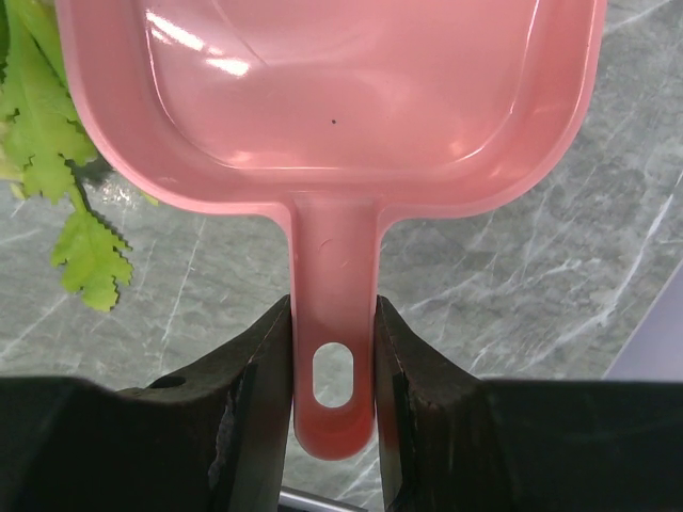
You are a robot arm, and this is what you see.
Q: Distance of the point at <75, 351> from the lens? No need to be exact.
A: 25 centimeters
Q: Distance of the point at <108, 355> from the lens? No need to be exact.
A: 26 centimeters
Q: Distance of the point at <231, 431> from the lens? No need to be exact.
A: 6 centimeters
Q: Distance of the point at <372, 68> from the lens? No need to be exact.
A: 13 centimeters
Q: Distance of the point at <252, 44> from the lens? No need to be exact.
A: 13 centimeters
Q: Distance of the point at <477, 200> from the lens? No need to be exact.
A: 12 centimeters
